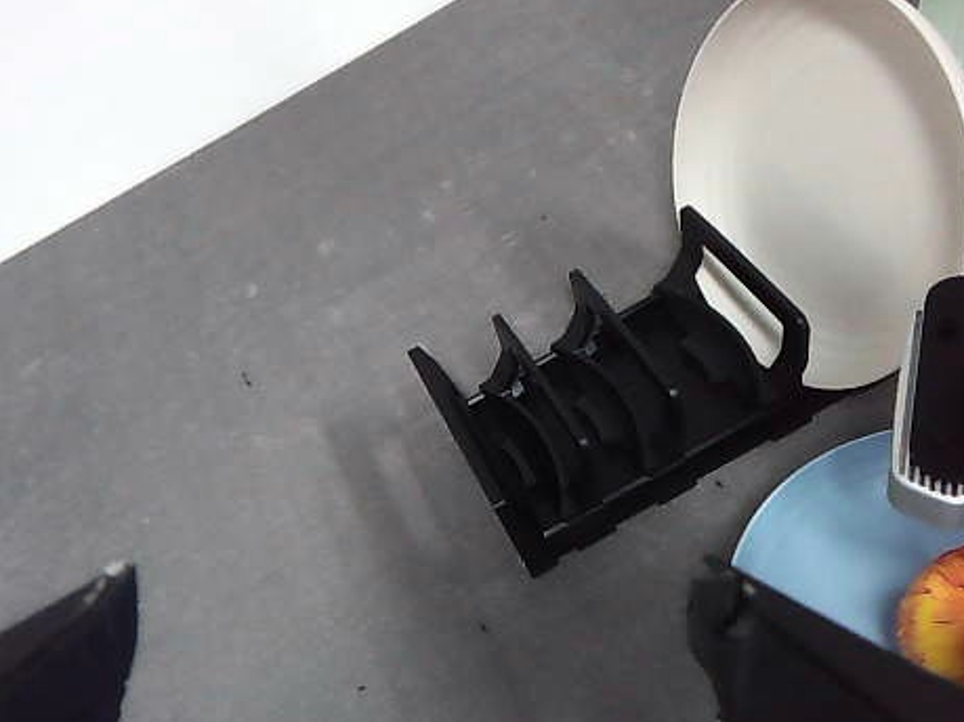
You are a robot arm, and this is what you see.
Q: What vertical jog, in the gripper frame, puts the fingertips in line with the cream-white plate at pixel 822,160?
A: up: 1.6 centimeters
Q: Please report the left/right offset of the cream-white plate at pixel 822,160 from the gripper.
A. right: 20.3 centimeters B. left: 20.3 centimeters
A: A.
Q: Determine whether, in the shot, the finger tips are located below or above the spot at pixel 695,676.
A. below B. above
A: B.
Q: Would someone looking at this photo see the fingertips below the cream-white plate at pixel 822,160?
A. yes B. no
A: A.
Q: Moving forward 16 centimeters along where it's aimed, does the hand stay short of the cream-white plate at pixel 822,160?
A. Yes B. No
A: A.
